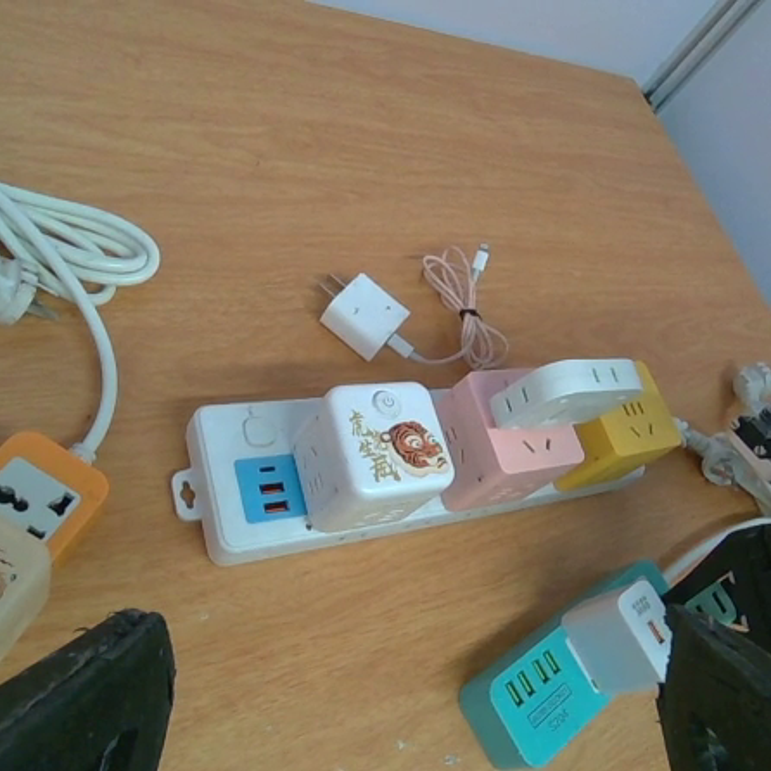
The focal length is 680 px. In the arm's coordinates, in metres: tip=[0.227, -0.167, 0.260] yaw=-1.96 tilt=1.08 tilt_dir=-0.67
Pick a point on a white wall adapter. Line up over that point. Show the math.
White wall adapter: at (619, 638)
Where the gripper would land: (141, 765)
Gap right in the image ≈ 0.212 m
Gap up in the image ≈ 0.064 m
Image right, in the arm's axes = (cos(yaw), sin(yaw)) = (cos(-1.96), sin(-1.96)) = (-0.379, -0.925)
Image up, in the arm's axes = (-sin(yaw), cos(yaw)) = (0.925, -0.379)
Move = gap right × image right + gap up × image up = 0.212 × (-0.379, -0.925) + 0.064 × (0.925, -0.379) = (-0.021, -0.220) m
New position = tip + move = (0.227, -0.167) + (-0.021, -0.220) = (0.206, -0.387) m
Distance to move = √((-0.021)² + (-0.220)²) = 0.221 m
Lined up to begin with (within 0.02 m)? 0.221 ≥ 0.02, so no
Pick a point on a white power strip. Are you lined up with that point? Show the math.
White power strip: at (229, 433)
Where the gripper would land: (141, 765)
Gap right in the image ≈ 0.006 m
Gap up in the image ≈ 0.149 m
Image right, in the arm's axes = (cos(yaw), sin(yaw)) = (cos(-1.96), sin(-1.96)) = (-0.379, -0.925)
Image up, in the arm's axes = (-sin(yaw), cos(yaw)) = (0.925, -0.379)
Move = gap right × image right + gap up × image up = 0.006 × (-0.379, -0.925) + 0.149 × (0.925, -0.379) = (0.136, -0.062) m
New position = tip + move = (0.227, -0.167) + (0.136, -0.062) = (0.363, -0.229) m
Distance to move = √(0.136² + (-0.062)²) = 0.149 m
Lined up (within 0.02 m)? 0.149 ≥ 0.02, so no
